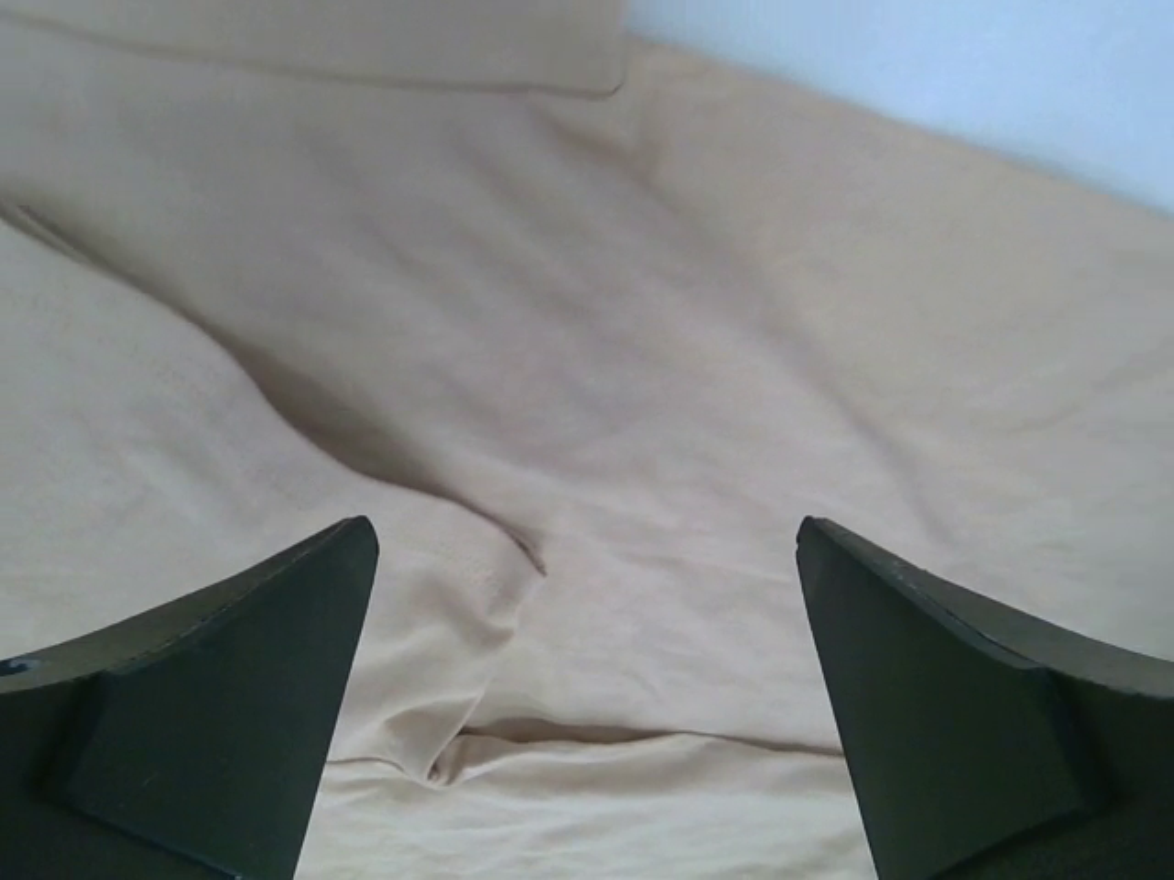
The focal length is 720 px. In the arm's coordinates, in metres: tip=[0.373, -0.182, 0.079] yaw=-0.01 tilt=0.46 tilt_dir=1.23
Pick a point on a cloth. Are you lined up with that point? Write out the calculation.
Cloth: pixel (657, 321)
Going straight down, the gripper lands at: (551, 416)
Error right in the picture ≈ 0.031 m
Error up in the picture ≈ 0.026 m
Picture right, in the arm's axes = (cos(yaw), sin(yaw)) = (cos(-0.01), sin(-0.01)) = (1.000, -0.010)
Picture up, in the arm's axes = (-sin(yaw), cos(yaw)) = (0.010, 1.000)
Move = error right × picture right + error up × picture up = 0.031 × (1.000, -0.010) + 0.026 × (0.010, 1.000) = (0.031, 0.026) m
New position = tip + move = (0.373, -0.182) + (0.031, 0.026) = (0.404, -0.156) m
Distance to move = √(0.031² + 0.026²) = 0.040 m
Lined up (within 0.02 m)? 0.040 ≥ 0.02, so no
